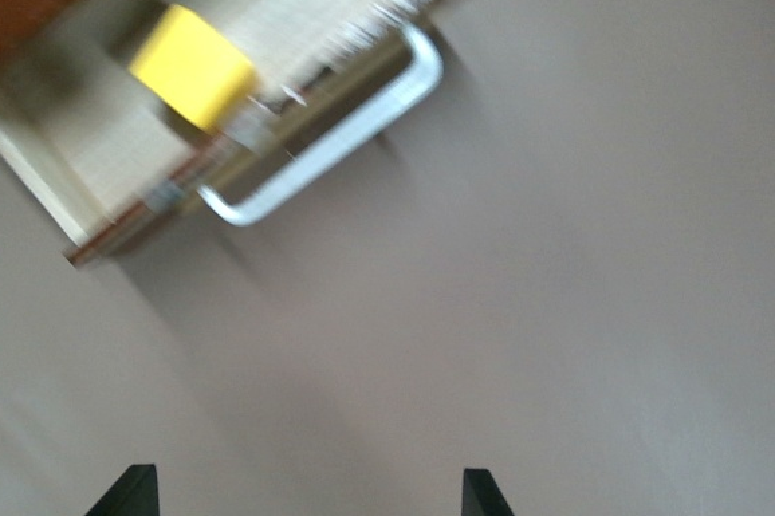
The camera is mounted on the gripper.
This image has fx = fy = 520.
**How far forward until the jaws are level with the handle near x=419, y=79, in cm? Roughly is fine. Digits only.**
15

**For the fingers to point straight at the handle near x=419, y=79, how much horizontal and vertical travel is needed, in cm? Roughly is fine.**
5 to the right and 17 up

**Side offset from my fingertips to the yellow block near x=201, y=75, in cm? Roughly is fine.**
7 to the left

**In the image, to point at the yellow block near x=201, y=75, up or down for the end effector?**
up

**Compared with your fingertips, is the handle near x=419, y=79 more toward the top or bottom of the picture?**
top

